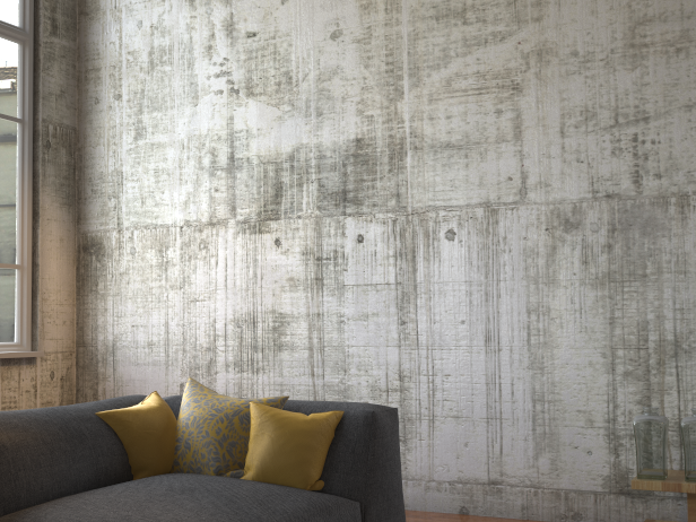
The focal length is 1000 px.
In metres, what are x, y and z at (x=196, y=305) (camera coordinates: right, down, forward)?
(-1.06, 0.31, 6.93)

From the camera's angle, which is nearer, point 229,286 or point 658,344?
point 658,344

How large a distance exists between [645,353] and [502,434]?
95 cm

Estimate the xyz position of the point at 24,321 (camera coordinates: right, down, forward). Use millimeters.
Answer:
(-2275, 425, 6912)

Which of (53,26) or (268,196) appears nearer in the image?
(268,196)

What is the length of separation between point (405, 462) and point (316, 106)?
2.37 meters

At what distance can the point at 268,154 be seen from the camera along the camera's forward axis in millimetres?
6760

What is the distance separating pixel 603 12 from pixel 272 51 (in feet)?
7.12

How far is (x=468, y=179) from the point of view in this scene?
618 centimetres

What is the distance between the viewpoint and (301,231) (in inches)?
261

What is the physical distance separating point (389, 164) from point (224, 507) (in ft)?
11.8

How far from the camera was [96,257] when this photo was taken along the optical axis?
7.30 m

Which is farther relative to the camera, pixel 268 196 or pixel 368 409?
pixel 268 196

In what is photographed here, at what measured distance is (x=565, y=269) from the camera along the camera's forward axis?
19.4 feet

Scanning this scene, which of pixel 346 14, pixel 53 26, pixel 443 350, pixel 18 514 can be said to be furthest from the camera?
pixel 53 26

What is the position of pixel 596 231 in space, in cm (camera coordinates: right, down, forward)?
(142, -17, 585)

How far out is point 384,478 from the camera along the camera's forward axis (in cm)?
374

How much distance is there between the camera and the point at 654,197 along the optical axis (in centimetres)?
574

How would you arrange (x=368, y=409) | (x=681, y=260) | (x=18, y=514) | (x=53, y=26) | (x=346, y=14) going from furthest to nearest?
1. (x=53, y=26)
2. (x=346, y=14)
3. (x=681, y=260)
4. (x=368, y=409)
5. (x=18, y=514)

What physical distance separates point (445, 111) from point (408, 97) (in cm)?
27

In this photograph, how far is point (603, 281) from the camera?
19.1ft

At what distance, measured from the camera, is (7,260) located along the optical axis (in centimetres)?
681

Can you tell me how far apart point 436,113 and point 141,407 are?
10.4ft
